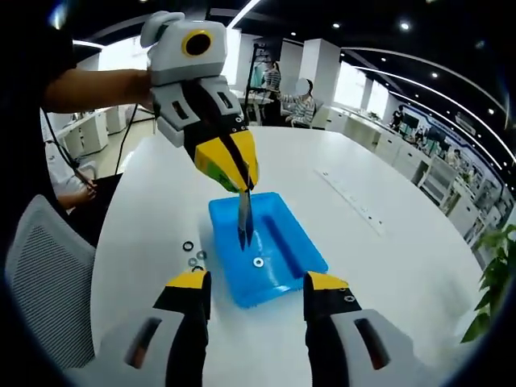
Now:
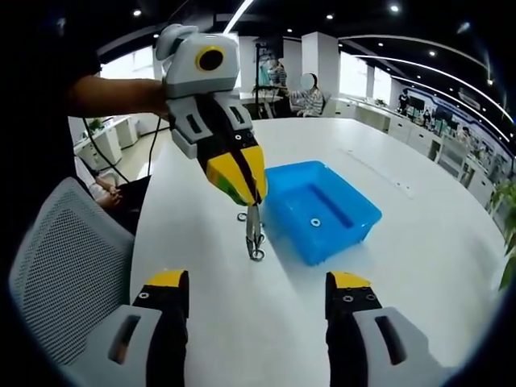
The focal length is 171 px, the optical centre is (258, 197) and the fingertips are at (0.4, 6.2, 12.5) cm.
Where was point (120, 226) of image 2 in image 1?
[83, 240]
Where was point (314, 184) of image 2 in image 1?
[269, 216]
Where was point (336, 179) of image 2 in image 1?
[290, 218]
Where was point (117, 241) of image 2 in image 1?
[79, 257]
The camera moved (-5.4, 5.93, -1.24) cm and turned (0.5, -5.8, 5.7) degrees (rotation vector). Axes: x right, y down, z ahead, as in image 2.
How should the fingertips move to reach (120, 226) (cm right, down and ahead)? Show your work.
Match in image 1: (83, 240)
Lens distortion: too large to triangulate
Estimated depth: about 21.2 cm
Right of the camera: about -23.0 cm
Down from the camera: about 4.9 cm
From the fingertips = (right, down, depth) - fingertips = (-23.0, 4.9, 21.2) - (0.4, 6.2, 12.5) = (-23.4, -1.3, 8.7) cm
Is that point where the fingertips would close? no
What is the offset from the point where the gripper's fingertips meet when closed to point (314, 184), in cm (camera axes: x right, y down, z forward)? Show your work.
Match in image 1: (269, 216)
Lens distortion: small
Corrected for the turn = (269, 216) rotated by (-0.5, 5.8, -5.7) degrees = (288, 216)
Parallax in y = 216 - 184 = 32 px
Pixels from centre = 216 - 197 = 19 px
Depth = (focal length * move down - pixels from centre * move ahead) / parallax = (171 * 5.93 - 19 * (-1.24)) / 32 = (1014.03 - (-23.56)) / 32 = 1037.59 / 32 = 32.4 cm
Right of the camera: about 10.9 cm
Down from the camera: about -2.6 cm
From the fingertips = (right, down, depth) - fingertips = (10.9, -2.6, 32.4) - (0.4, 6.2, 12.5) = (10.5, -8.8, 19.9) cm
Is that point where the fingertips would close? no
